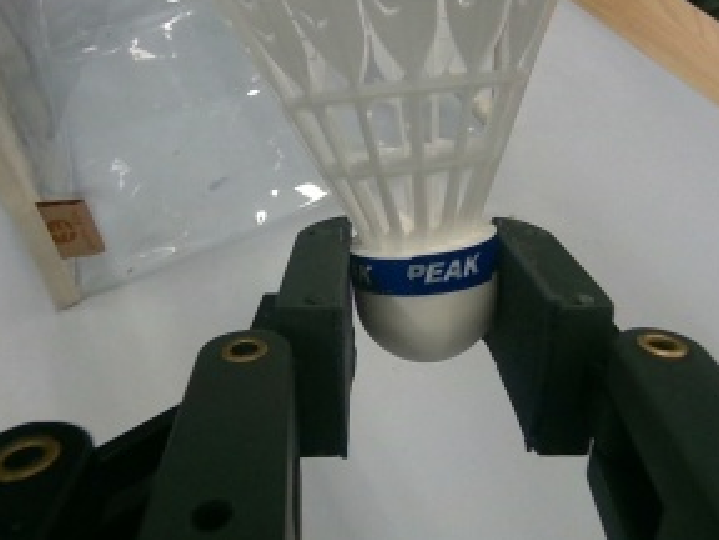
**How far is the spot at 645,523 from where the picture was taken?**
6.3cm.

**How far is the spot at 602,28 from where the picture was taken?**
35.2cm.

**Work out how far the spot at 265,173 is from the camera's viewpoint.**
29.6cm.

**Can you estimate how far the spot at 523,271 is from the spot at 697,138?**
27.8cm.

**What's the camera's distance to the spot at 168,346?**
24.4cm.

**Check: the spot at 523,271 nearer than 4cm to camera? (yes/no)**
No.

